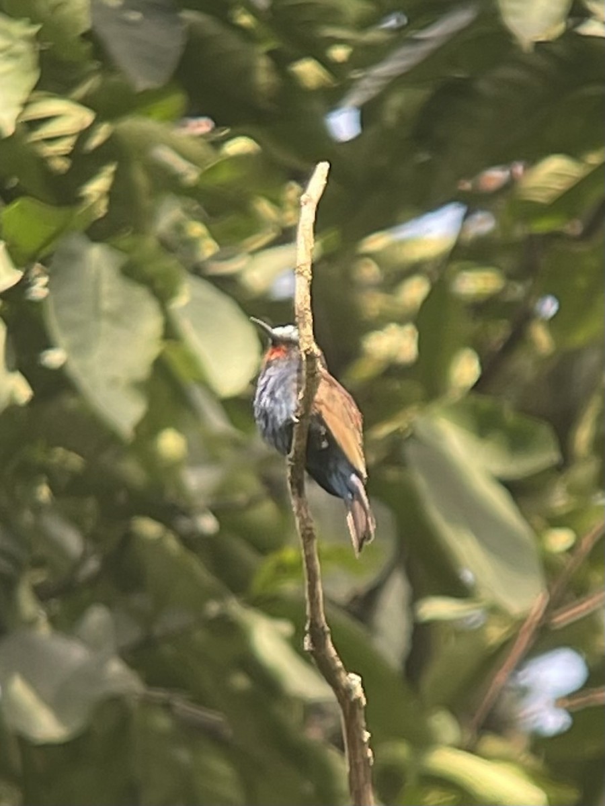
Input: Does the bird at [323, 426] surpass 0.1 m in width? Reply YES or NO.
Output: NO
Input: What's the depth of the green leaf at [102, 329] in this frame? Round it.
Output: ~1.5 m
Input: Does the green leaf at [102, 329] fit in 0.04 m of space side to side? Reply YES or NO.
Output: NO
